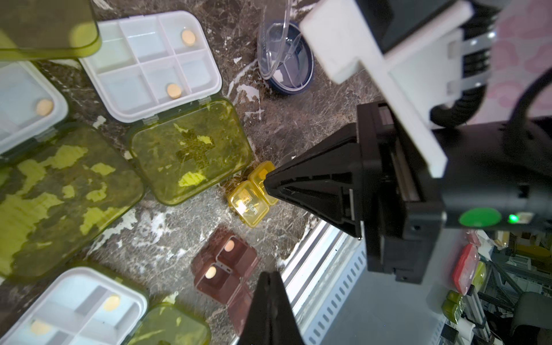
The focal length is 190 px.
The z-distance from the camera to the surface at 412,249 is 4 in.
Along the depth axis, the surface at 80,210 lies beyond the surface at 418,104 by 2 in.
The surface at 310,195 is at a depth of 6 in.
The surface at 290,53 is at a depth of 9 in.
